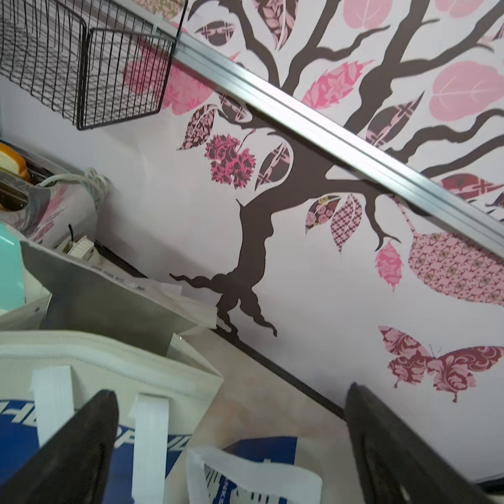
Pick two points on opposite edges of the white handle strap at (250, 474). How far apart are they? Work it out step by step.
Physical size ≈ 12.6 cm
Edges: (186, 474), (316, 474)
Size in the image = 316 − 186 = 130 px
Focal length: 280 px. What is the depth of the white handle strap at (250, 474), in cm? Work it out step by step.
Distance = focal length × physical size ÷ size in the image = 280 × 12.6 ÷ 130 = 27.1 cm
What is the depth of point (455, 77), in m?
0.299
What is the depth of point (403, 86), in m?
0.318
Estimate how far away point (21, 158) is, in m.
0.417
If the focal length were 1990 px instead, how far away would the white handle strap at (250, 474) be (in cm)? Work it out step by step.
Distance = focal length × physical size ÷ size in the image = 1990 × 12.6 ÷ 130 = 192.9 cm
